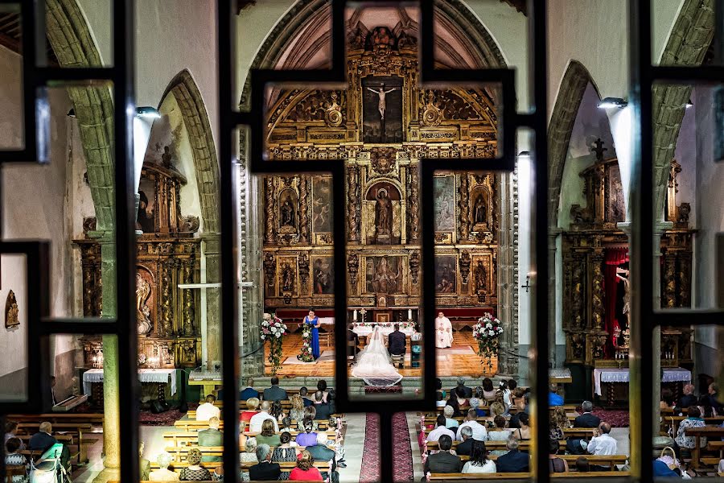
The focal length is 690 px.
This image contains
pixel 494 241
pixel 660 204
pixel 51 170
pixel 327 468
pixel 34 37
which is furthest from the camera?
pixel 494 241

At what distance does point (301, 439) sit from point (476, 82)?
8.33 meters

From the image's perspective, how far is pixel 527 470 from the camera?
722cm

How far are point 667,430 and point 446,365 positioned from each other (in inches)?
229

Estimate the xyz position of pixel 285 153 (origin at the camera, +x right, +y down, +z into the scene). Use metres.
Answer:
(-2.11, -2.42, 18.91)

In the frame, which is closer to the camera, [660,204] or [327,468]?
[327,468]

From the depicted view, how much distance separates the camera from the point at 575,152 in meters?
15.1

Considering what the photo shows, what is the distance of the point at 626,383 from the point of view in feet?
43.6

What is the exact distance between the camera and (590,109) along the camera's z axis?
14750 mm

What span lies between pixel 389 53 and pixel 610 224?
26.2 ft

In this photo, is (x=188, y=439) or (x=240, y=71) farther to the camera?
(x=240, y=71)

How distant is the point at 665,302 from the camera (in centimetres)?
1375

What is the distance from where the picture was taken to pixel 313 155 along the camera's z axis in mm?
18750

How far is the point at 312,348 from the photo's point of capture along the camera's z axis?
16125mm

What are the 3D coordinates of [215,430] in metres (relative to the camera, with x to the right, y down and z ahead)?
(-1.86, 2.40, 8.75)

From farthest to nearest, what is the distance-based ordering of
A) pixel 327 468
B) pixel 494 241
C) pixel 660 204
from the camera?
pixel 494 241 → pixel 660 204 → pixel 327 468

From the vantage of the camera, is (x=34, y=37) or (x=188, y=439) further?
(x=188, y=439)

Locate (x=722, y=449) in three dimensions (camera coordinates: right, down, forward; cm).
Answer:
(456, 263, 871)

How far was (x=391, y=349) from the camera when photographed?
14.2m

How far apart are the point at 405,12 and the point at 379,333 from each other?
8.28m

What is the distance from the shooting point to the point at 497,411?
30.7ft

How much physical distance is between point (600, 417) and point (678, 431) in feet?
11.8

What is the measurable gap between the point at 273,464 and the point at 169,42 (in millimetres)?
6348
